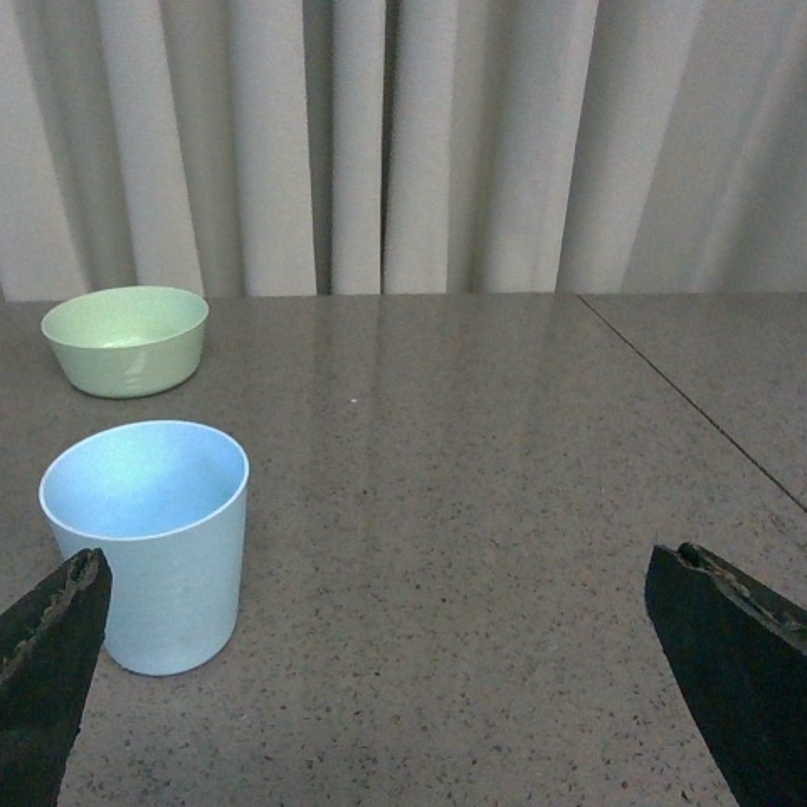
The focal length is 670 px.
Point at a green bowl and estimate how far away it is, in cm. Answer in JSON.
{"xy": [155, 345], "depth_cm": 44.8}
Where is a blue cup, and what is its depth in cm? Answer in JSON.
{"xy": [150, 491], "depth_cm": 29.0}
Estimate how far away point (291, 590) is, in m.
0.312
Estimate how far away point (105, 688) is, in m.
0.266
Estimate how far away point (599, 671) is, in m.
0.270
